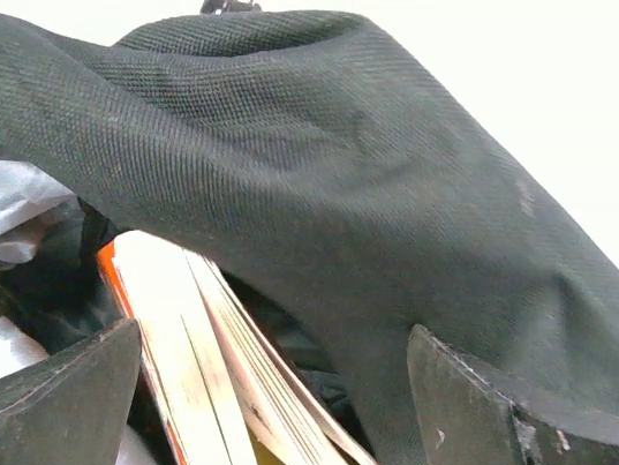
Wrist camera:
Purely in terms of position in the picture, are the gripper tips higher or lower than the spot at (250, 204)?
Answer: lower
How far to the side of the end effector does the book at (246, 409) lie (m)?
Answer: left by 0.010m
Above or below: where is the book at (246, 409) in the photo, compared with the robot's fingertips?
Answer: below
